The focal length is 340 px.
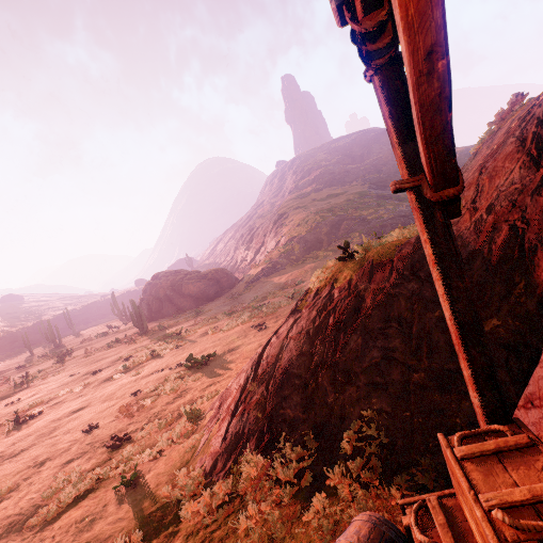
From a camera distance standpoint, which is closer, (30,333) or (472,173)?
(472,173)

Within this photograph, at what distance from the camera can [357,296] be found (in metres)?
5.90

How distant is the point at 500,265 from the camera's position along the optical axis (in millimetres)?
4511

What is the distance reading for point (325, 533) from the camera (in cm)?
399

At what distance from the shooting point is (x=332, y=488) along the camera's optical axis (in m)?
4.55

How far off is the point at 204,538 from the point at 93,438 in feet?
21.7

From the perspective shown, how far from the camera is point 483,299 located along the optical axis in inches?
177

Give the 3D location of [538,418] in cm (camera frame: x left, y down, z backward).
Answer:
(-250, 137, -315)

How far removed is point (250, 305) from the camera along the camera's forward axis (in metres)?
25.4

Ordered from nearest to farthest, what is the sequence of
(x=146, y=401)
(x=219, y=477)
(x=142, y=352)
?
(x=219, y=477), (x=146, y=401), (x=142, y=352)

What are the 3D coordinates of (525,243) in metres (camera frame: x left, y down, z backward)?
(-3.35, -0.37, -4.36)

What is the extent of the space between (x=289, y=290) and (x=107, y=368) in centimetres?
1326

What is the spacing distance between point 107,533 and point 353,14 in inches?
295

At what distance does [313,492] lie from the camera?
15.3ft

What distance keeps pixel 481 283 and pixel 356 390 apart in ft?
7.57

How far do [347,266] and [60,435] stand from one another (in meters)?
10.5

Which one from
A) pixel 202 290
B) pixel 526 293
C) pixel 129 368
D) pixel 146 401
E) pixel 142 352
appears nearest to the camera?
pixel 526 293

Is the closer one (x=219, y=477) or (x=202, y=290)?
(x=219, y=477)

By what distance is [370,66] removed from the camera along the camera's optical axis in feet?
7.97

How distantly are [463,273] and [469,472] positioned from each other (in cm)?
145

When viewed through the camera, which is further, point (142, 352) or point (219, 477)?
point (142, 352)

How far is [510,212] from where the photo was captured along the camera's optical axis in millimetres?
4684

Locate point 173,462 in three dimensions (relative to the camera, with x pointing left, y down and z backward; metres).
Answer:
(1.95, 3.81, -7.07)
